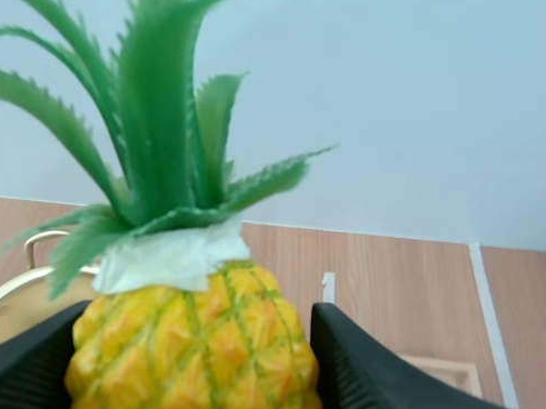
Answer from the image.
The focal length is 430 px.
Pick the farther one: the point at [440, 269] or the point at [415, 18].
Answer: point at [440, 269]
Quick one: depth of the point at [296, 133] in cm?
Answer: 40.5
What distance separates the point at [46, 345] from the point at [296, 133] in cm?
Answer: 33.6
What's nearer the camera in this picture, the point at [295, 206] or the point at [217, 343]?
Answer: point at [217, 343]
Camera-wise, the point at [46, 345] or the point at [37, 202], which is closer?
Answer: point at [46, 345]
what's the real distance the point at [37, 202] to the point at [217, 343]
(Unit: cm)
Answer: 53.6
